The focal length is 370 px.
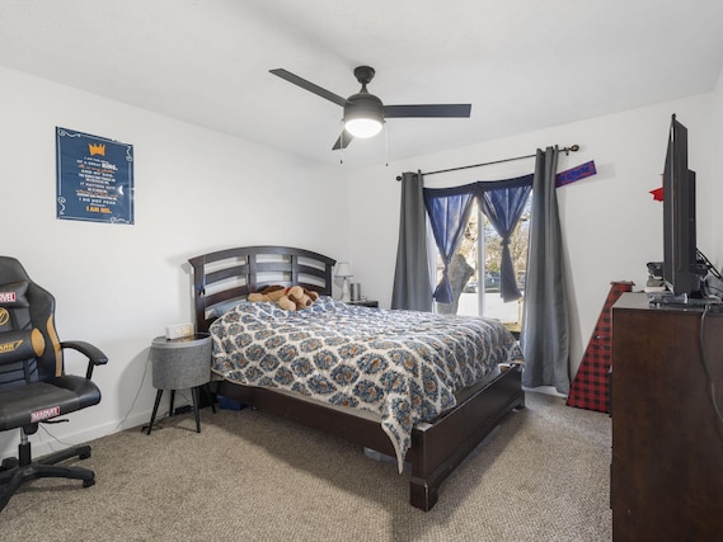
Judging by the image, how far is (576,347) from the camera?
347 centimetres

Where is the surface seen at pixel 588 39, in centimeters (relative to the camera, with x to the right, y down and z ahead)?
(138, -140, 220)

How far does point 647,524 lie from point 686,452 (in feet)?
1.14

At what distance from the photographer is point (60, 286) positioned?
2.76 meters

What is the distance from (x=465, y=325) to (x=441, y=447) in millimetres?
1023

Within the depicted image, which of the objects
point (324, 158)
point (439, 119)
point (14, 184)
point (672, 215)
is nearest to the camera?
point (672, 215)

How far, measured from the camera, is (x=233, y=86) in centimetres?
283

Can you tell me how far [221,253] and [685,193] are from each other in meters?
3.42

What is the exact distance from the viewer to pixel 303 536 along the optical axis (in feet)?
5.78

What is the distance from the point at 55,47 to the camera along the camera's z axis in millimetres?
2349

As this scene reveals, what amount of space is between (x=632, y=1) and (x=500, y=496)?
270 cm

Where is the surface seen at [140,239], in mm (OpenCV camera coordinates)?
(-1830, -265, 3189)

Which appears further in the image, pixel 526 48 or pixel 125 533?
pixel 526 48

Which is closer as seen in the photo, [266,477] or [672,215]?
[672,215]

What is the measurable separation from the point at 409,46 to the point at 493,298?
279 centimetres

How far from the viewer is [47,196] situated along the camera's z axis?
2.73 m

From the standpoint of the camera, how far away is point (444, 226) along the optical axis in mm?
4339

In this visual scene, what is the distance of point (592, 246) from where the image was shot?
11.2 feet

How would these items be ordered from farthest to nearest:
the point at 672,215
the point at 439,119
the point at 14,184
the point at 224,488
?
the point at 439,119 → the point at 14,184 → the point at 224,488 → the point at 672,215

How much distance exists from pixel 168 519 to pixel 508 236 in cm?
358

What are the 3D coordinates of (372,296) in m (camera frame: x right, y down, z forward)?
(0.16, 0.34, 4.99)

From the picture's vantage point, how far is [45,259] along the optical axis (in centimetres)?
271

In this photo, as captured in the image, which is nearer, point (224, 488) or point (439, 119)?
point (224, 488)
